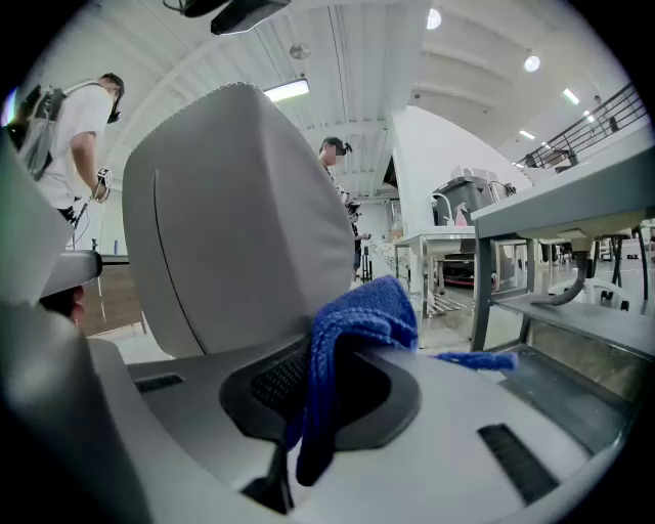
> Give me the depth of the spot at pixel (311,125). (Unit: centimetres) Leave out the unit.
217.2
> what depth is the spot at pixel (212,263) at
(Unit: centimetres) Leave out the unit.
13.3
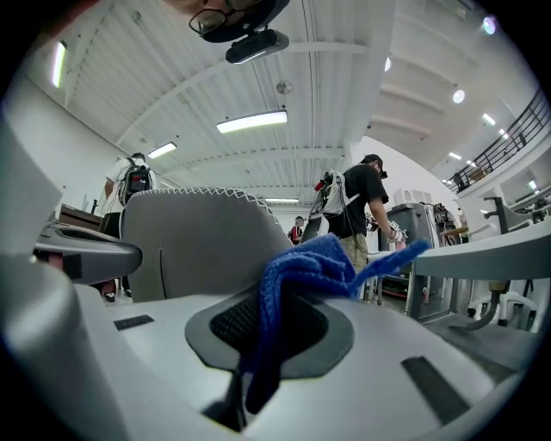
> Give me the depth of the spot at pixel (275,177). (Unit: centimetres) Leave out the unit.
389.3
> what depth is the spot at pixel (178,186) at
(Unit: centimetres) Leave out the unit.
450.4
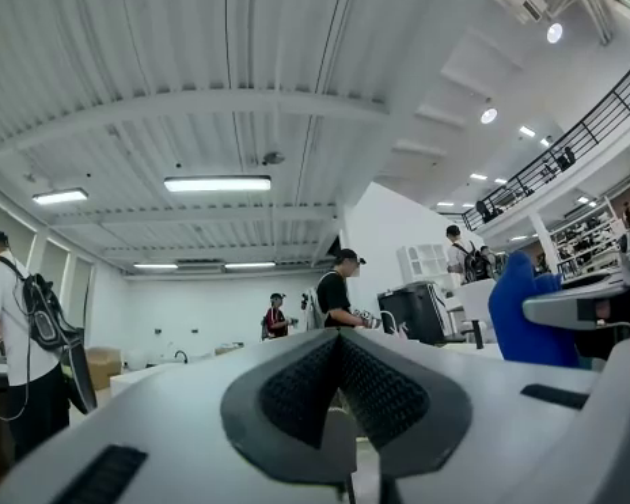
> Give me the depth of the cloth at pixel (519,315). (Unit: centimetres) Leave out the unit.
15.2
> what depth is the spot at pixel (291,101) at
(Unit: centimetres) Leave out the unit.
141.6
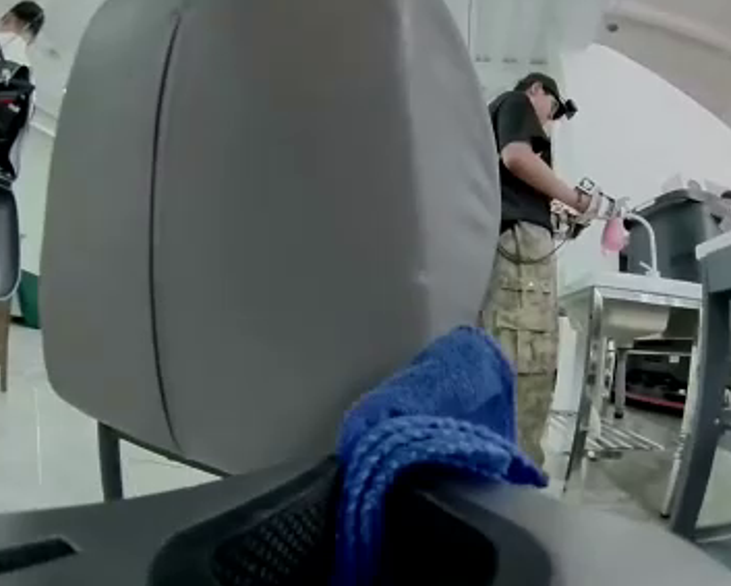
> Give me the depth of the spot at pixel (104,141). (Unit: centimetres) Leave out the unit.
19.4
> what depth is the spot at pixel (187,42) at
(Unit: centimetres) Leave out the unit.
17.0
